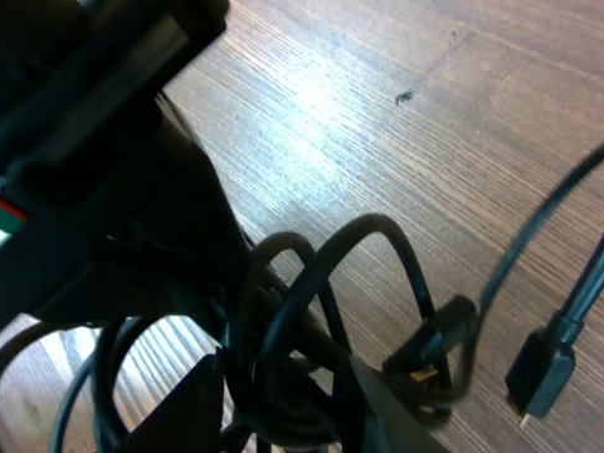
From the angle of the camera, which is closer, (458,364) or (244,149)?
(458,364)

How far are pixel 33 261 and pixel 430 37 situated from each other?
268 mm

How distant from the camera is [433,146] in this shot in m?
0.250

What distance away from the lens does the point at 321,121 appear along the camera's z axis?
279 millimetres

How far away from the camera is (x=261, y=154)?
0.943 ft

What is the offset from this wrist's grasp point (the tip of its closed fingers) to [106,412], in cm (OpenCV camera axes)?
(-5.5, 2.2, 2.7)

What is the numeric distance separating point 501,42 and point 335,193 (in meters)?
0.136

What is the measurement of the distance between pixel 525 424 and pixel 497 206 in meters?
0.111

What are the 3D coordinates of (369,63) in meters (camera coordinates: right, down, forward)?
(0.045, -0.110, 0.278)

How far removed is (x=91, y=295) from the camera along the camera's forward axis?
0.090 metres

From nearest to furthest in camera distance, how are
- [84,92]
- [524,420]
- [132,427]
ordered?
[84,92] < [524,420] < [132,427]

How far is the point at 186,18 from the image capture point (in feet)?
0.237

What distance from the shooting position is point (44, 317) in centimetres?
8.7

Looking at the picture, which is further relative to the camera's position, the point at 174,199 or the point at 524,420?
the point at 524,420

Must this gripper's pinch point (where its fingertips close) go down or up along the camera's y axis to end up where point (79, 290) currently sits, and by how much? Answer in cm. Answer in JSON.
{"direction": "up", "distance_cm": 2.1}

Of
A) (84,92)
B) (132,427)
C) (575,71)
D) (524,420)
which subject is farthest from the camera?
(132,427)

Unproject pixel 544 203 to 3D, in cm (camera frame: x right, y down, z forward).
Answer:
(13.0, -1.3, 22.3)

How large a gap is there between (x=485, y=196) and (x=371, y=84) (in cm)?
10.4

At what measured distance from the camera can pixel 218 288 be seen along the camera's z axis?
4.32 inches

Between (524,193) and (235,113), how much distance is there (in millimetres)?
198

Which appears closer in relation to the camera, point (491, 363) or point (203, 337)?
point (491, 363)

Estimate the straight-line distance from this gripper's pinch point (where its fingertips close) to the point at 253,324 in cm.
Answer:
1.7

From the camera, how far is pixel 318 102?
0.929 ft

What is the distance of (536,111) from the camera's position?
0.774 feet

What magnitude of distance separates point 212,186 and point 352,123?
0.196 m

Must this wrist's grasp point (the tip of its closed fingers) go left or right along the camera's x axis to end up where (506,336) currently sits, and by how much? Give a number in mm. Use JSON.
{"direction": "right", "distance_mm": 109}

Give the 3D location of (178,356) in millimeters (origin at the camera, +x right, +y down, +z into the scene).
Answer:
(-83, 87, 270)
